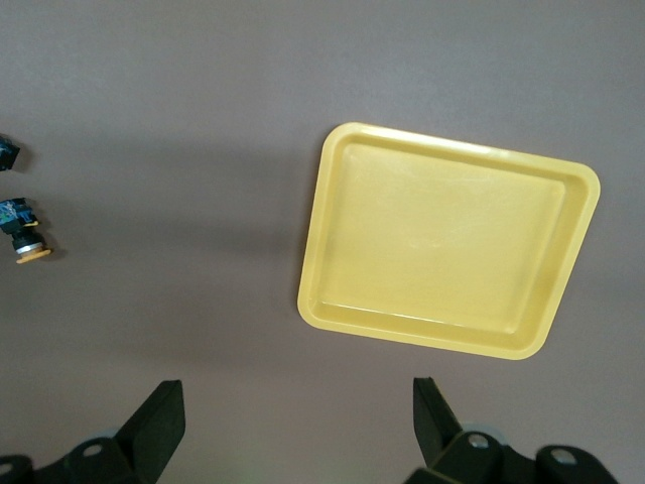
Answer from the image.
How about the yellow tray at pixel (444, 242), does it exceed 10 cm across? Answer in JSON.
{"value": true}
